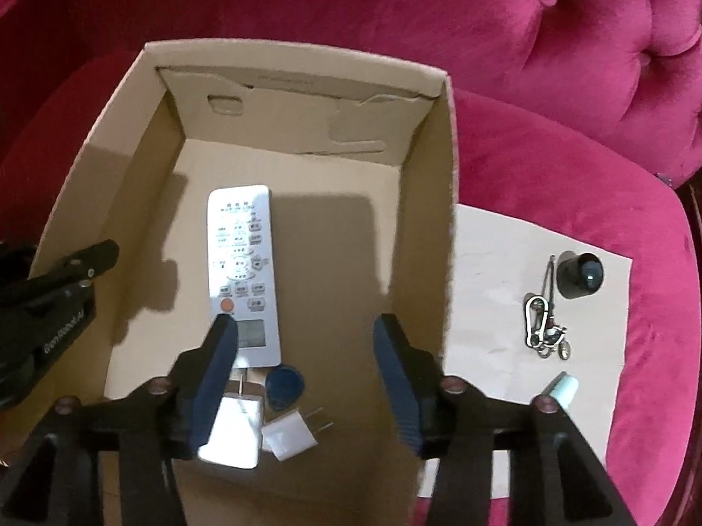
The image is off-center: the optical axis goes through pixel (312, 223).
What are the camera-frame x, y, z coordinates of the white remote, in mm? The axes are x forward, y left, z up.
229, 47, -19
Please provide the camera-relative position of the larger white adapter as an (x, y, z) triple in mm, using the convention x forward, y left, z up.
184, 49, -129
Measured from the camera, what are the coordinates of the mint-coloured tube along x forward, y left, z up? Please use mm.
201, -222, -133
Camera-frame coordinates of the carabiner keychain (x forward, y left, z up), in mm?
221, -197, -76
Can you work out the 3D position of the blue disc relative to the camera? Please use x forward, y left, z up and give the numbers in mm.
214, 15, -104
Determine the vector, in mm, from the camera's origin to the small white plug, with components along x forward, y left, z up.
185, 12, -130
